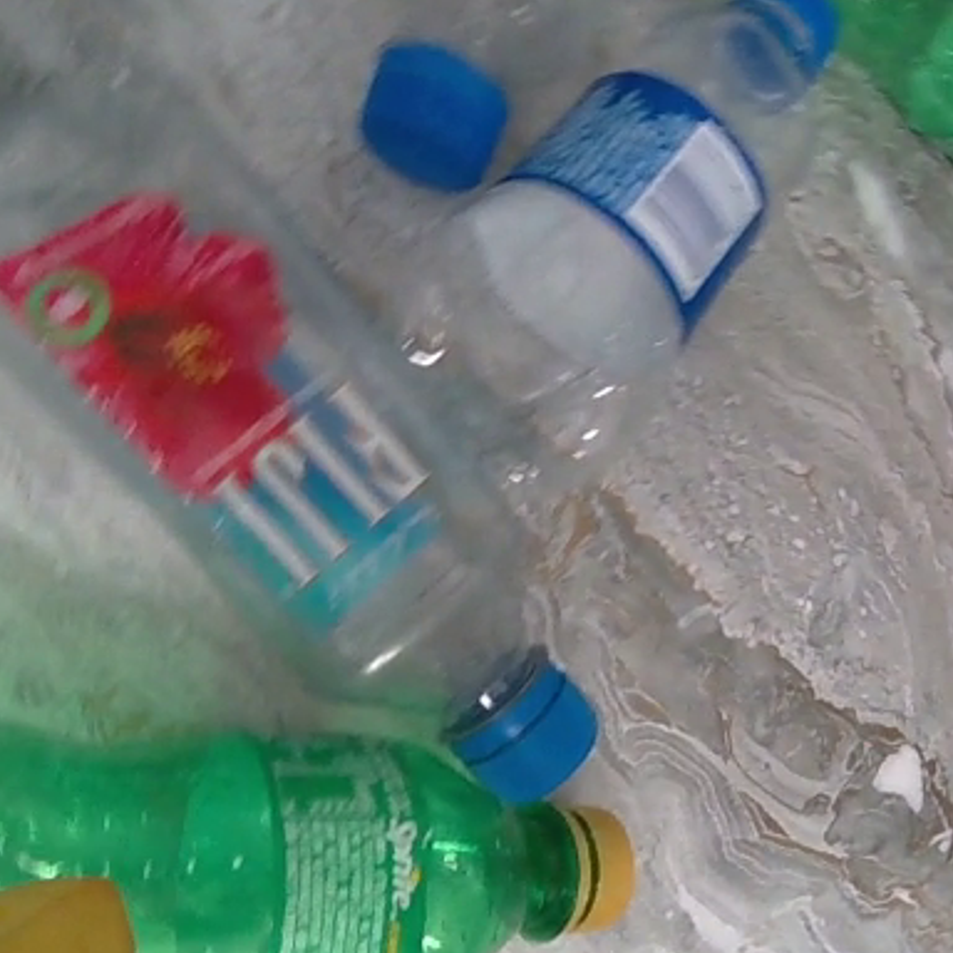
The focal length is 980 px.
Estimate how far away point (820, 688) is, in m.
0.293
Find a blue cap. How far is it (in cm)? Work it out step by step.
Position in the image: (433, 115)
Edge pixels: (369, 93), (500, 139)
Span in pixels = √((500 − 369)² + (139 − 93)²) = 139 px
True span ≈ 2.9 cm
Distance = focal length × true span / span in pixels = 980 × 2.9 / 139 = 20.4 cm
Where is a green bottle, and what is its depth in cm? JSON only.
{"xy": [318, 884], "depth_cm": 17.1}
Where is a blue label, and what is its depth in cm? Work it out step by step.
Position in the image: (644, 152)
Edge pixels: (571, 111), (740, 260)
Span in pixels = √((740 − 571)² + (260 − 111)²) = 225 px
True span ≈ 5.1 cm
Distance = focal length × true span / span in pixels = 980 × 5.1 / 225 = 22.2 cm
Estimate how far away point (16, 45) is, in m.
0.207
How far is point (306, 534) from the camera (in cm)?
17.7
